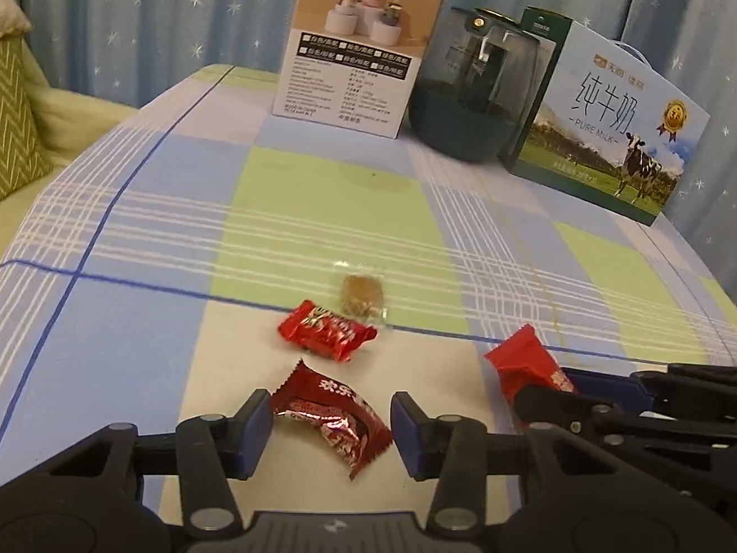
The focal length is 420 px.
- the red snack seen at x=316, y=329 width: 0.020 m.
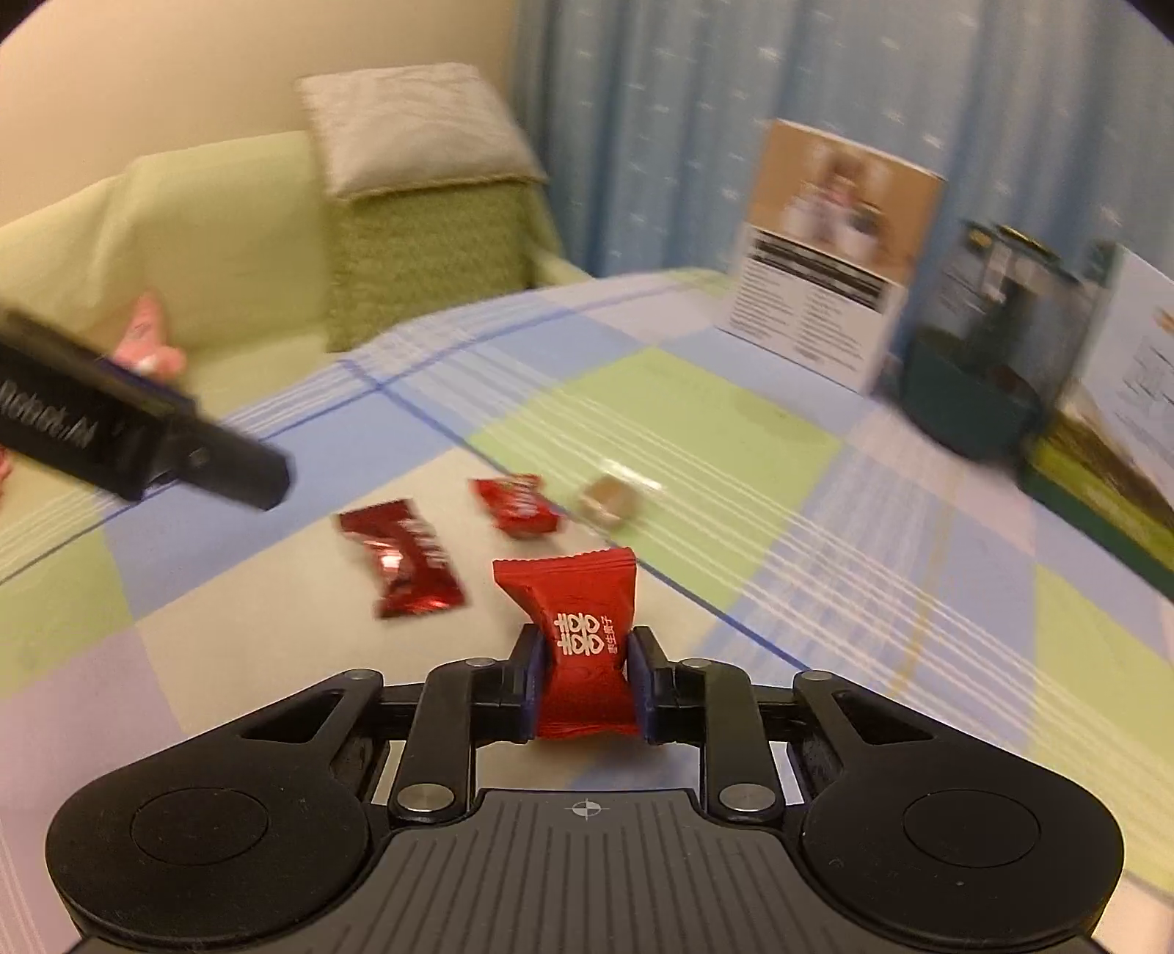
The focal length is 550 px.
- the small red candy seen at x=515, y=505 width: 0.020 m.
